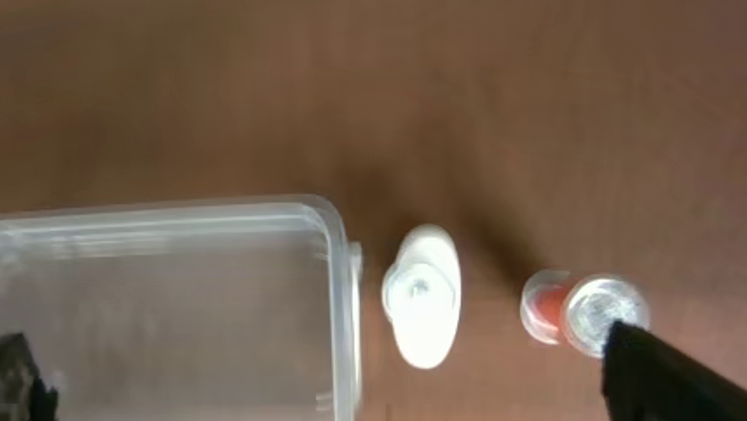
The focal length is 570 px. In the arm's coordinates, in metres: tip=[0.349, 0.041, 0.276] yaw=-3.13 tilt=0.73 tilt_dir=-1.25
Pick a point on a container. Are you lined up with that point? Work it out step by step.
Container: at (184, 308)
Going straight down, the gripper lands at: (416, 325)
Error right in the image: about -0.161 m
Error up in the image: about 0.009 m
Image right, in the arm's axes = (cos(yaw), sin(yaw)) = (cos(-3.13), sin(-3.13)) = (-1.000, -0.012)
Image up, in the arm's axes = (-sin(yaw), cos(yaw)) = (0.012, -1.000)
Move = error right * image right + error up * image up = -0.161 * (-1.000, -0.012) + 0.009 * (0.012, -1.000) = (0.161, -0.007) m
Target = tip + move = (0.349, 0.041) + (0.161, -0.007) = (0.510, 0.034) m
Length of the move = sqrt(0.161^2 + (-0.007)^2) = 0.161 m
Lined up (within 0.02 m)? 0.161 >= 0.02, so no
